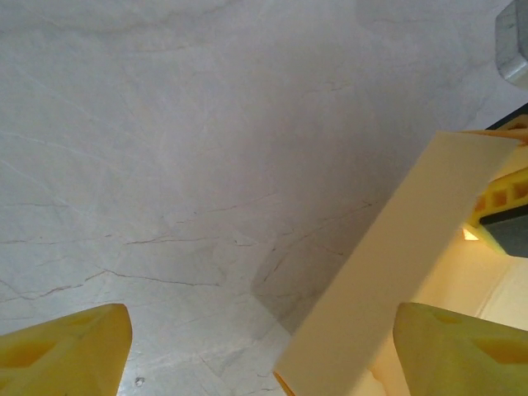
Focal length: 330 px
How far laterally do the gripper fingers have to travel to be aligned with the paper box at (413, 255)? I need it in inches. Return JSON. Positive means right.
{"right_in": 2.6}
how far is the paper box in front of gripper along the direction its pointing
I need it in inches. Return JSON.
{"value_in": 1.8}
